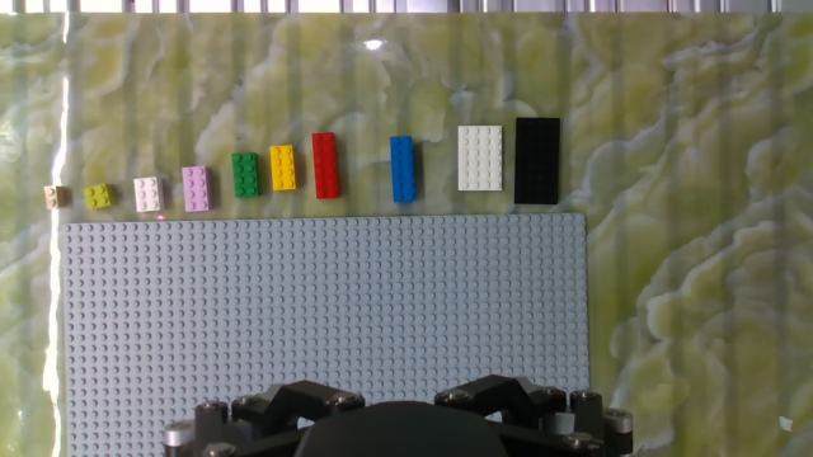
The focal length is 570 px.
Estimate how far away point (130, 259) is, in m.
0.417
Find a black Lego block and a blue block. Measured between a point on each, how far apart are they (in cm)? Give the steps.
Black Lego block: pixel (535, 183), depth ≈ 42.4 cm
Blue block: pixel (402, 156), depth ≈ 41.4 cm
Difference across the image ≈ 10.0 cm
Depth difference = 42.4 - 41.4 = 1.0 cm
Straight-line distance = √(difference across the image² + depth difference²) = √(10.0² + 1.0²) = 10.0 cm
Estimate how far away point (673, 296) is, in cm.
42.9
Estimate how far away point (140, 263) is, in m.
0.418
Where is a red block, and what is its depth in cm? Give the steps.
Location: (325, 166)
Edges: (323, 134), (328, 197)
Apparent size = √((328 - 323)² + (197 - 134)²) = 63 px
True size ≈ 4.6 cm
Distance from the camera = focal length × true size / apparent size = 570 × 4.6 / 63 = 41.6 cm
